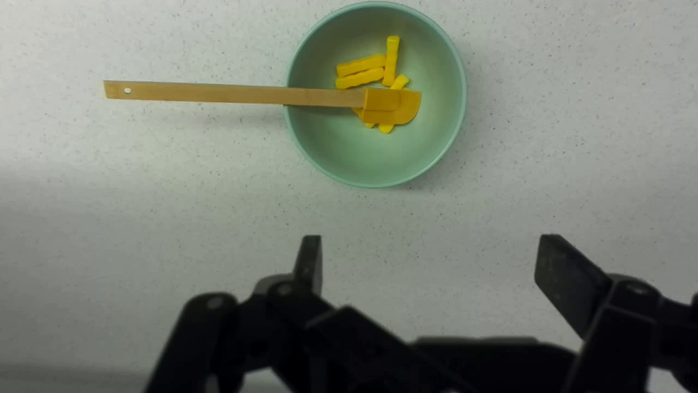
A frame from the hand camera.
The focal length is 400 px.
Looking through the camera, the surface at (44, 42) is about 438 mm away.
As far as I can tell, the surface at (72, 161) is 489 mm from the camera.
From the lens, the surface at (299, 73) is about 390 mm away.
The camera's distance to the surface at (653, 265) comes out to 515 mm.
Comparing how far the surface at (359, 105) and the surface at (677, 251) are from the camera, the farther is the surface at (677, 251).
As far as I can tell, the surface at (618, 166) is 468 mm from the camera.
